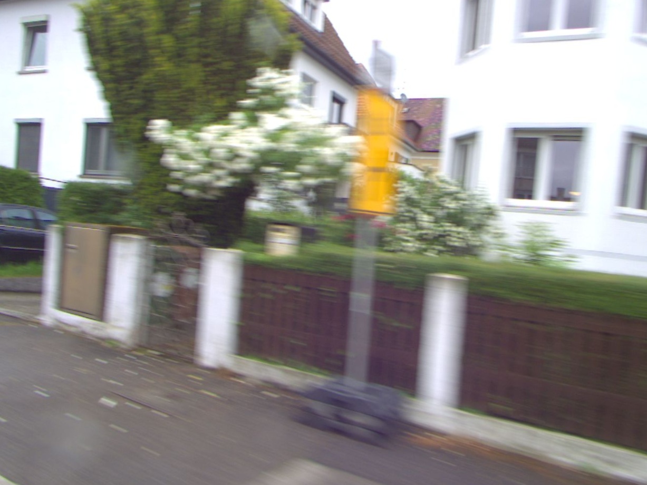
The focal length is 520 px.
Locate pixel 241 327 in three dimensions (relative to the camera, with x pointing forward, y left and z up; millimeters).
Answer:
(5225, 796, -808)

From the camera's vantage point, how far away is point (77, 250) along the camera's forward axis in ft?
21.8

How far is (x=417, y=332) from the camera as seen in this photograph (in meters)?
4.34

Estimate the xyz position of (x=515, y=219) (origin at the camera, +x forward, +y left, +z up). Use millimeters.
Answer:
(9640, -3659, 426)

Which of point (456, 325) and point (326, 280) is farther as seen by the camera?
point (326, 280)

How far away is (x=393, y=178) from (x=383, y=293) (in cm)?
94

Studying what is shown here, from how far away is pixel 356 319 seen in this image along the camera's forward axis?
452 cm

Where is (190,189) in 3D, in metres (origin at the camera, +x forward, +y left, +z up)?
(6.32, 1.54, 0.59)

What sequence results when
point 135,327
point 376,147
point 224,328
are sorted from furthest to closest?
point 135,327
point 224,328
point 376,147

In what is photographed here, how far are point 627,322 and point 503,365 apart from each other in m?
1.03

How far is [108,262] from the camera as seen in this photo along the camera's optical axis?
6.31 meters

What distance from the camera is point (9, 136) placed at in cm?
1667

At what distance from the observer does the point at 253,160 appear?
19.2 feet

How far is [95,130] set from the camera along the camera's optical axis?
49.5ft

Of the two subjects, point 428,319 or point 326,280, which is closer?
point 428,319

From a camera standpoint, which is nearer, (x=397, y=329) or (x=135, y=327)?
(x=397, y=329)

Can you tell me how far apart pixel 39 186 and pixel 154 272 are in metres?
9.36

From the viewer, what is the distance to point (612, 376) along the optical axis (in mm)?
3495

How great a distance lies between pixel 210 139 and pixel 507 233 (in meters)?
6.19

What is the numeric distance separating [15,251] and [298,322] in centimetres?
828

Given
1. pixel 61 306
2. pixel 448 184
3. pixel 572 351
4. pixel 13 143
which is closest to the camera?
pixel 572 351

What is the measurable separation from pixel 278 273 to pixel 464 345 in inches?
74.9

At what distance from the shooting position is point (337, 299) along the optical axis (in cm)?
487
